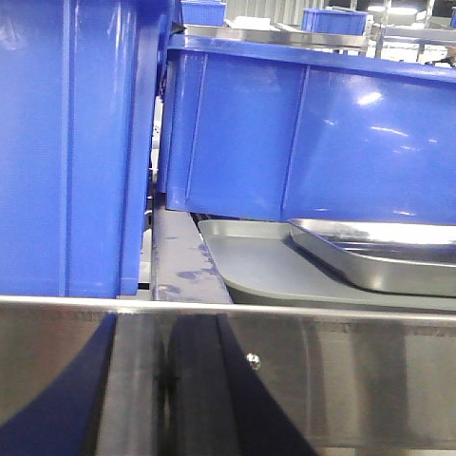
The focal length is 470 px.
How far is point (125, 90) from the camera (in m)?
0.24
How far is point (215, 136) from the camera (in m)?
0.48
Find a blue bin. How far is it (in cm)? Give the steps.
Position in the image: (313, 133)
Endpoints: (312, 218), (330, 54)
Apparent span = √((330 − 312)² + (218 − 54)²) = 165 px
Actual span ≈ 16.2 cm
Distance = focal length × actual span ÷ apparent span = 470 × 16.2 ÷ 165 = 46.1 cm
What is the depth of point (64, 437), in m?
0.07
